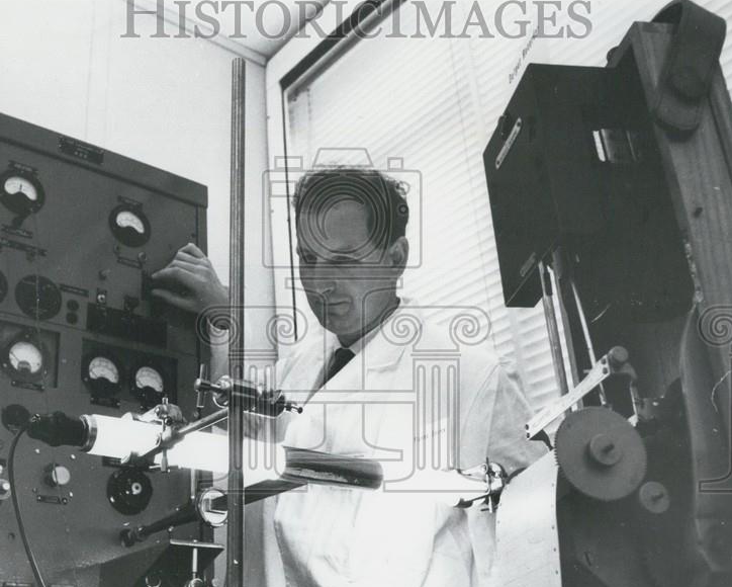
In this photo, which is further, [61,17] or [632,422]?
[61,17]

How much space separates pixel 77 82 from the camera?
74.1 inches

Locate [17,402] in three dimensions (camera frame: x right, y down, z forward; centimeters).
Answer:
(-57, 18, 159)

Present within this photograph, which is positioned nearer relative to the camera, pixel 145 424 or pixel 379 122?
pixel 145 424

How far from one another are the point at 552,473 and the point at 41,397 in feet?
2.75

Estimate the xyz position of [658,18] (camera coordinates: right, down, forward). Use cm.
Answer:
(50, -46, 170)

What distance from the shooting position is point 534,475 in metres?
1.57

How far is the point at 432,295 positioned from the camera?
1.84 meters

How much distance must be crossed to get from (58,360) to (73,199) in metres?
0.30

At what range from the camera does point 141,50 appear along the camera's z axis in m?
1.91

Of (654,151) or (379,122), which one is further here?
(379,122)

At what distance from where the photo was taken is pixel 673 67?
160cm

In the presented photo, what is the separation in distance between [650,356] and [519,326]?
0.27 meters

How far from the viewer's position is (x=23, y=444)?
1.58 m

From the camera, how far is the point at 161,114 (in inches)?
76.2

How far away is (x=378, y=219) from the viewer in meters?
1.88

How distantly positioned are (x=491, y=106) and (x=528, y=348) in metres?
0.48

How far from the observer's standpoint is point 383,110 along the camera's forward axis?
2.03 metres

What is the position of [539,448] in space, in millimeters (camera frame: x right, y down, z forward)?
(293, 263, 1665)

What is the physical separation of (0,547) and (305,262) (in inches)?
29.5

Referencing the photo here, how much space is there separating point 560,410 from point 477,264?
359mm
